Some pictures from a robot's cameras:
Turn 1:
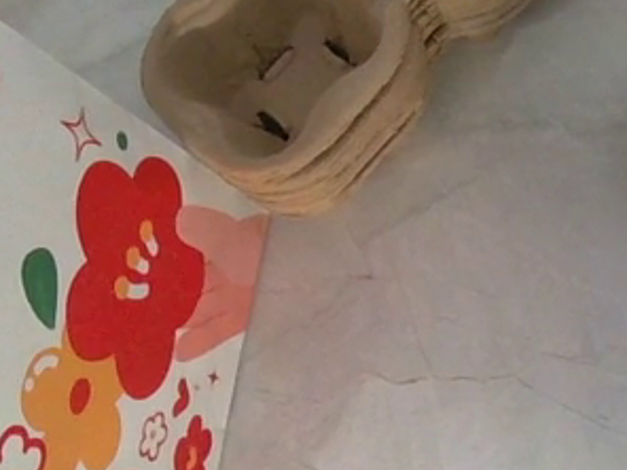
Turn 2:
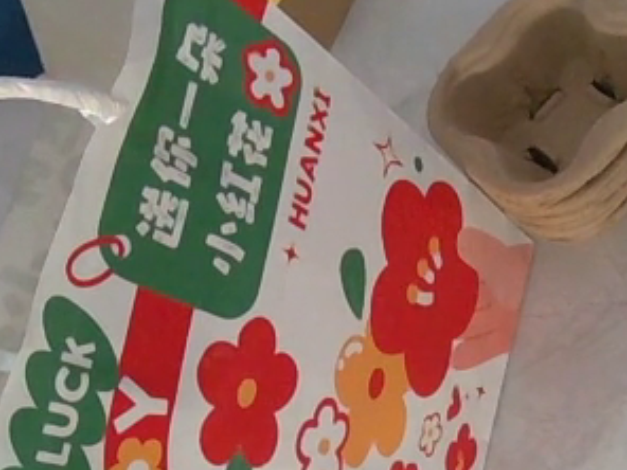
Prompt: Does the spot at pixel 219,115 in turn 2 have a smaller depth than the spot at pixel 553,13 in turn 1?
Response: Yep

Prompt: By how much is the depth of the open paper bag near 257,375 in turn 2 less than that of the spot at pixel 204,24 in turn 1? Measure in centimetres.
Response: 11.4 cm

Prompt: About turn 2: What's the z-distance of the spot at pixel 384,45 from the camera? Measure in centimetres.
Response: 55.7 cm

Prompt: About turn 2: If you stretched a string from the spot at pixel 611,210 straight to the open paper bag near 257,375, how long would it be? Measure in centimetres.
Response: 19.1 cm

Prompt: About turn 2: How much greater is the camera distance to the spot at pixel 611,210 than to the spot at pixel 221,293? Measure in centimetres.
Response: 11.3 cm

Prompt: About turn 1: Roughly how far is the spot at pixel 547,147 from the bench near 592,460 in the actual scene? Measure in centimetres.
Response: 14.5 cm

